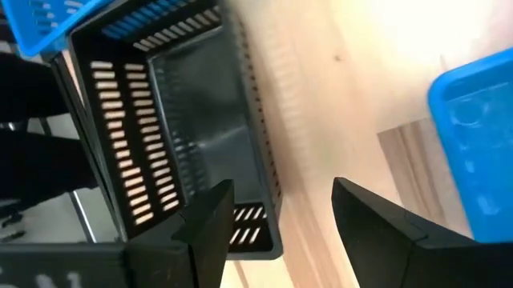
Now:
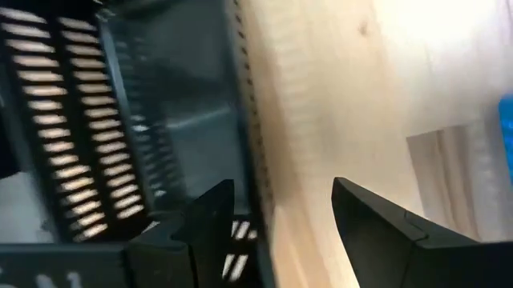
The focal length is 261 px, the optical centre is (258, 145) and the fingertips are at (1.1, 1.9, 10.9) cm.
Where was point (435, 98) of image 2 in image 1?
[394, 104]
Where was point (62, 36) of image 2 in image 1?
[126, 76]
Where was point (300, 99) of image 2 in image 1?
[295, 111]
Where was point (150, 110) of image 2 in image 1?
[182, 125]
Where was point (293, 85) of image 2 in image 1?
[290, 100]
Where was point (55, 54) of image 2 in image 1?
[118, 89]
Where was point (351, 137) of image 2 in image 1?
[336, 136]
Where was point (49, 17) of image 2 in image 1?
[115, 63]
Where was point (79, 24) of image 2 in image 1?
[134, 66]
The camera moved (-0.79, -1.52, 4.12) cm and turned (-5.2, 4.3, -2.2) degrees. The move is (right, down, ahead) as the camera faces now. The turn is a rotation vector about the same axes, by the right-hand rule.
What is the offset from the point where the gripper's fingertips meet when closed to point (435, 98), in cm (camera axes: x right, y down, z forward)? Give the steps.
Same point in image 1: (394, 104)
Lens distortion: small
Without the rotation = (394, 104) rotated by (5.2, -4.3, 2.2) degrees = (374, 86)
Parallax in x = 374 - 435 = -61 px
Pixels from centre = 374 - 258 = 116 px
Depth = (focal length * move right - pixels from centre * move ahead) / parallax = (261 * (-0.79) - 116 * 4.12) / (-61) = (-206.19 - 477.92) / (-61) = -684.11 / (-61) = 11.2 cm
Right of the camera = (x - centre x) * depth / focal length = (435 - 258) * 11.2 / 261 = 7.6 cm
Down from the camera = (y - centre y) * depth / focal length = (98 - 145) * 11.2 / 261 = -2.0 cm
From the fingertips = (right, down, depth) - fingertips = (7.6, -2.0, 11.2) - (1.1, 1.9, 10.9) = (6.5, -3.9, 0.3) cm
Would the fingertips close on that exact spot? no
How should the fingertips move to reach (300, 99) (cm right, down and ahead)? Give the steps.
Same point in image 1: (295, 111)
Lens distortion: small
Without the rotation = (295, 111) rotated by (5.2, -4.3, 2.2) degrees = (277, 88)
Parallax in x = 277 - 300 = -23 px
Pixels from centre = 277 - 258 = 19 px
Depth = (focal length * move right - pixels from centre * move ahead) / parallax = (261 * (-0.79) - 19 * 4.12) / (-23) = (-206.19 - 78.28) / (-23) = -284.47 / (-23) = 12.4 cm
Right of the camera = (x - centre x) * depth / focal length = (300 - 258) * 12.4 / 261 = 2.0 cm
Down from the camera = (y - centre y) * depth / focal length = (99 - 145) * 12.4 / 261 = -2.2 cm
From the fingertips = (right, down, depth) - fingertips = (2.0, -2.2, 12.4) - (1.1, 1.9, 10.9) = (0.9, -4.1, 1.5) cm
Would the fingertips close on that exact spot? no
